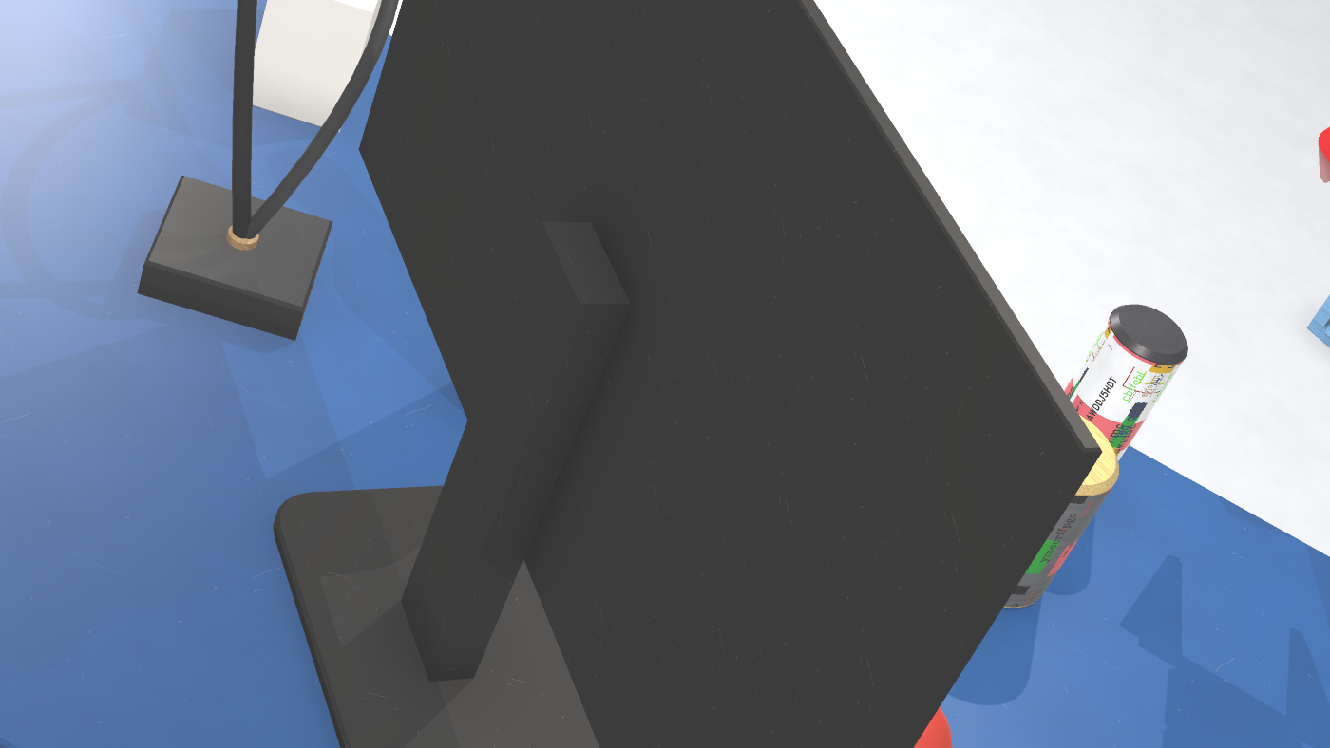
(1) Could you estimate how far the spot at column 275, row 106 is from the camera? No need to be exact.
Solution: 5 feet
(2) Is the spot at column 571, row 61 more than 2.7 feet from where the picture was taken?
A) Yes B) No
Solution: A) Yes
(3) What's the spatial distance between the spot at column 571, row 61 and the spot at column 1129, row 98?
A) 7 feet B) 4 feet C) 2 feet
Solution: A) 7 feet
